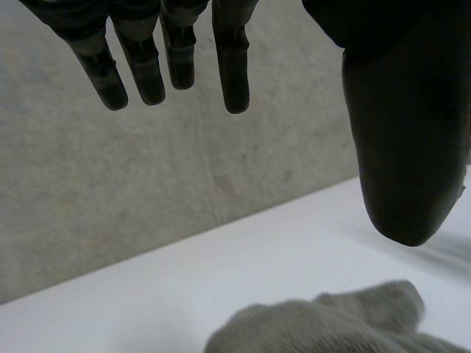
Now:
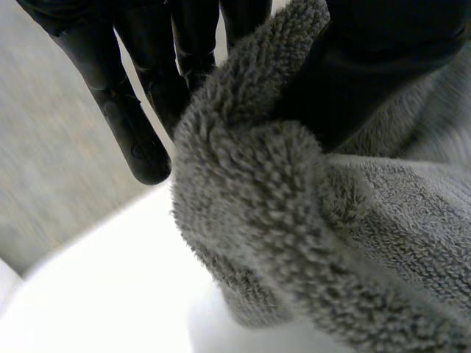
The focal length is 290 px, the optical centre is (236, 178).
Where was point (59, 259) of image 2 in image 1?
out of view
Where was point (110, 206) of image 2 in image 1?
[66, 271]
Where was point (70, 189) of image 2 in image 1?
[30, 245]
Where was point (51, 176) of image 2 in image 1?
[15, 228]
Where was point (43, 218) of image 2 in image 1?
out of view
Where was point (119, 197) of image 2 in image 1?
[79, 264]
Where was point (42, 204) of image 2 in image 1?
out of view
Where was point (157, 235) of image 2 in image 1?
[102, 335]
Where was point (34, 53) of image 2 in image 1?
[46, 109]
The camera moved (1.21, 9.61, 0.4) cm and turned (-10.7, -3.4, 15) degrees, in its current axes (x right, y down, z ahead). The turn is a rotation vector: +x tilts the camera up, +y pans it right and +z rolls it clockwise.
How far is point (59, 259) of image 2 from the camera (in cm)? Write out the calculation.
In image 1: out of view, so can't triangulate
Depth ≈ 57.5 cm
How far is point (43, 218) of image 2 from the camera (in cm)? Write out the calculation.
In image 1: out of view, so can't triangulate
Depth ≈ 59.6 cm
